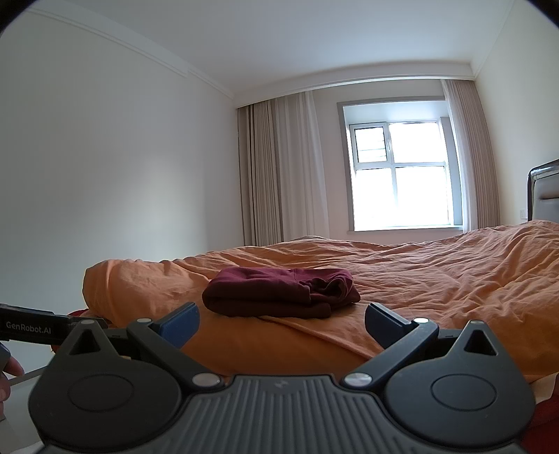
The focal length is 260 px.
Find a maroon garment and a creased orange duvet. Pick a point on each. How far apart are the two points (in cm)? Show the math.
Maroon garment: pixel (239, 290), depth ≈ 40.2 cm
Creased orange duvet: pixel (499, 275), depth ≈ 44.7 cm
Difference across the image ≈ 57.4 cm
Depth difference = 44.7 − 40.2 = 4.5 cm
Total distance = √(difference across the image² + depth difference²) = √(57.4² + 4.5²) = 57.6 cm
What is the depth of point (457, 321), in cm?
29.9
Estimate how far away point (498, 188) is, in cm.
214.4
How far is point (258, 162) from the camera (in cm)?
330.4
